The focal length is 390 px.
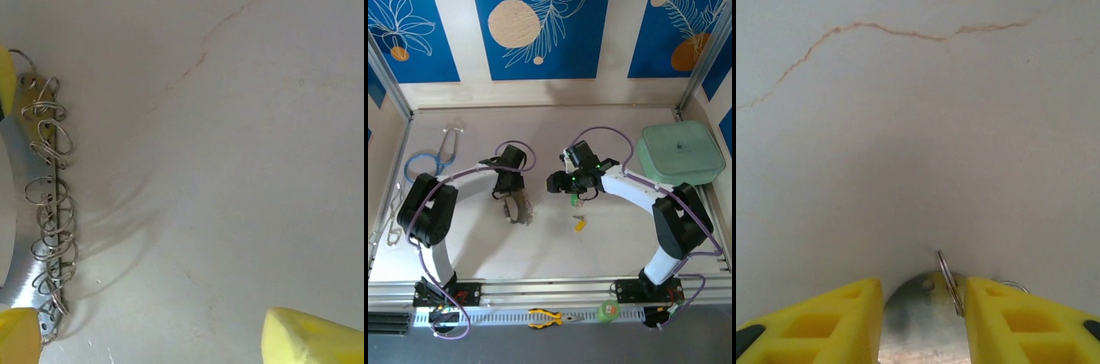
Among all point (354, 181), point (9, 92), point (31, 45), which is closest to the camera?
point (354, 181)

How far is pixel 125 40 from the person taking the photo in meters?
0.189

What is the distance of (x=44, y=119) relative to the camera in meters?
0.212

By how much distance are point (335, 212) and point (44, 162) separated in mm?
150

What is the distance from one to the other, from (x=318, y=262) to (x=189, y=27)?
0.372 feet

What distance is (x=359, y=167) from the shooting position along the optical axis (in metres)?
0.150

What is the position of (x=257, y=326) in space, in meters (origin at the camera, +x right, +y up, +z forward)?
(0.032, -0.062, 0.169)

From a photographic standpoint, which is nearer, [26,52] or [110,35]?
[110,35]

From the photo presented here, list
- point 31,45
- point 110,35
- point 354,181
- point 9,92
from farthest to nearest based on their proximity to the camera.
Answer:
point 31,45
point 110,35
point 9,92
point 354,181

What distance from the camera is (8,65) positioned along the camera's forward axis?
172 millimetres

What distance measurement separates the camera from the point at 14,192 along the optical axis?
0.737 ft

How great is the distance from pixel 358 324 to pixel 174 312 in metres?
0.077

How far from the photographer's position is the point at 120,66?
191mm

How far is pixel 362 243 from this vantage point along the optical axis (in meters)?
0.151

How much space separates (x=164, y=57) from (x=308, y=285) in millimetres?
117

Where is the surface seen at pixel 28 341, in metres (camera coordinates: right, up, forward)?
(-0.034, -0.036, 0.084)

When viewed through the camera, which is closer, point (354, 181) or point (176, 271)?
point (354, 181)

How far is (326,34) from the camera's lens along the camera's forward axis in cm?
15.3

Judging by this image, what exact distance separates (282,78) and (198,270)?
0.089m

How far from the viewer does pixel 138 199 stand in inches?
7.47

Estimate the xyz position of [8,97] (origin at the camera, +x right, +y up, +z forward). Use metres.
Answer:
(-0.079, 0.039, 0.171)

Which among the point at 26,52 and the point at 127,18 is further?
the point at 26,52

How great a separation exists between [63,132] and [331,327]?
0.166m
